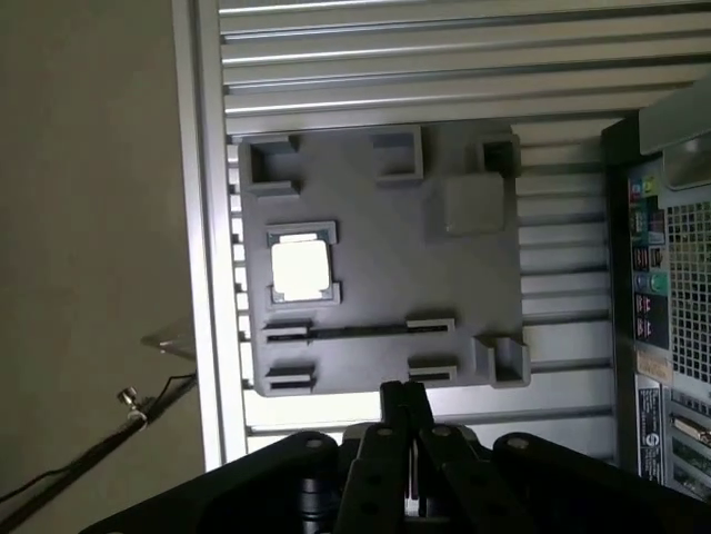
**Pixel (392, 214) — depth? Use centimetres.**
roughly 33.8 centimeters

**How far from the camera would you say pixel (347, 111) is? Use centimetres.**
roughly 34.3 centimeters

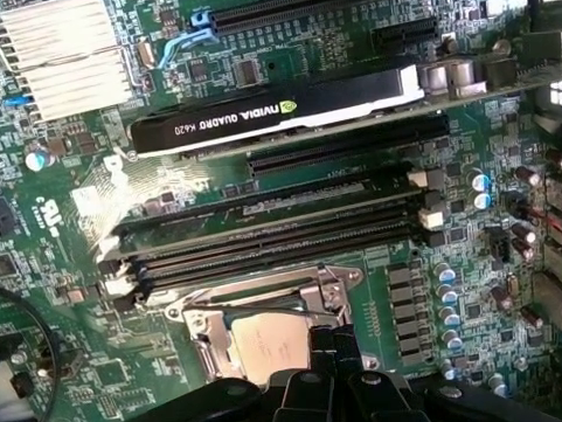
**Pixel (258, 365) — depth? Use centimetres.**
roughly 24.3 centimeters

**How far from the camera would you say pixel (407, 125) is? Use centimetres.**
roughly 19.8 centimeters

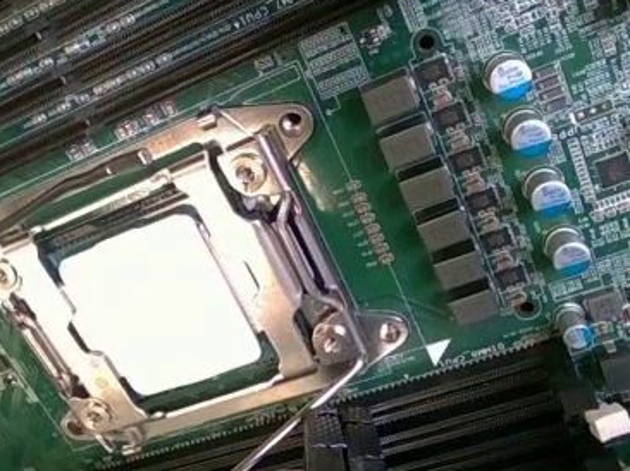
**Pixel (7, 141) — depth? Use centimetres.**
roughly 15.4 centimeters

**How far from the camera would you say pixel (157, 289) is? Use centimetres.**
roughly 16.0 centimeters

